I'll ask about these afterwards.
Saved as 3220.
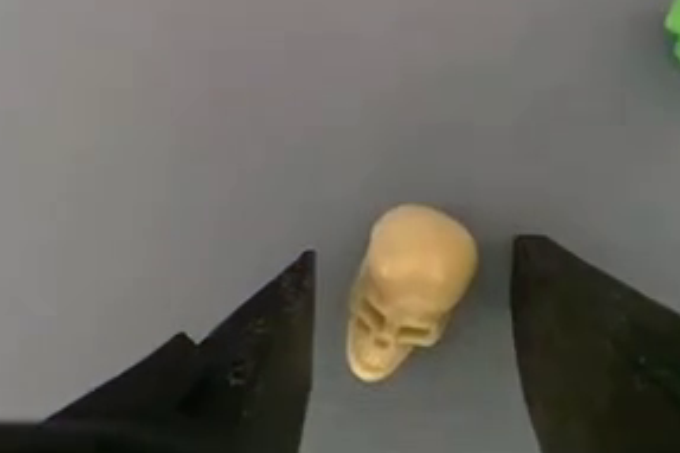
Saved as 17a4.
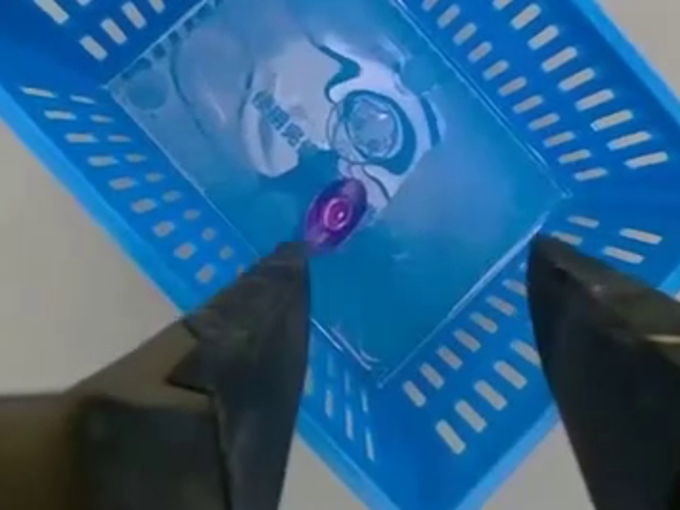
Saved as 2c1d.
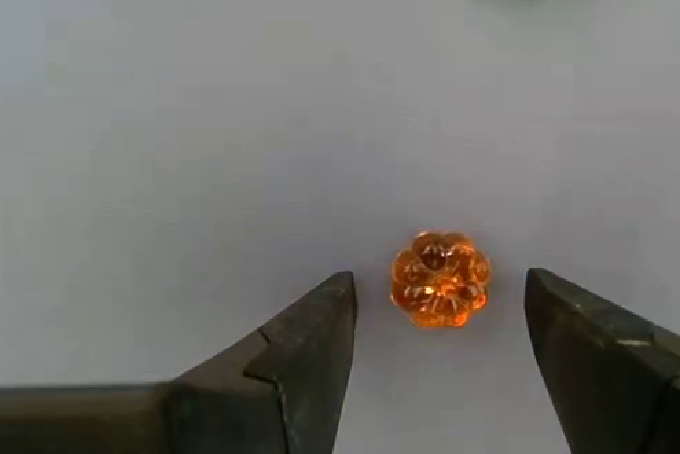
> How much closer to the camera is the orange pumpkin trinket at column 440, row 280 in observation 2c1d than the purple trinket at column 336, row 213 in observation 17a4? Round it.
9cm
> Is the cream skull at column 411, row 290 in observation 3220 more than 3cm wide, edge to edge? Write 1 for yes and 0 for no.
0
